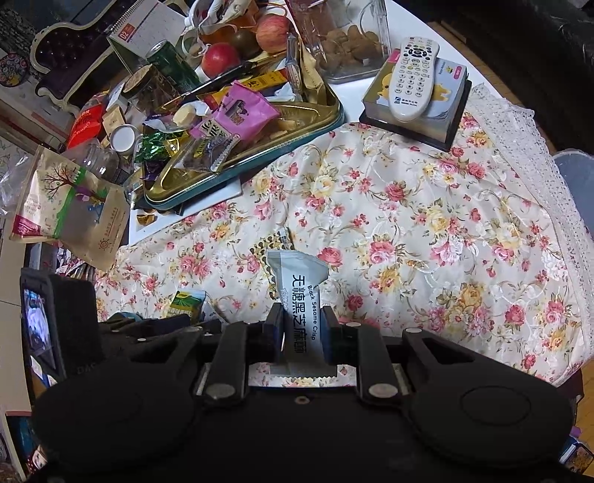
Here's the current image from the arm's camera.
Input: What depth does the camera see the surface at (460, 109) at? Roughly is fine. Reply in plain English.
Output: Around 12 in.
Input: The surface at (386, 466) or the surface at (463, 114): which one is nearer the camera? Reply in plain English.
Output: The surface at (386, 466) is in front.
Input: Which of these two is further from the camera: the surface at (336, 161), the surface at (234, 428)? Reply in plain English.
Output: The surface at (336, 161) is the more distant one.
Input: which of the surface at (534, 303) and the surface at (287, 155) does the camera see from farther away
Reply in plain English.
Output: The surface at (287, 155) is further away.
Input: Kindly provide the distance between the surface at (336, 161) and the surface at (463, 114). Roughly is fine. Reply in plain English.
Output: Around 8 in.
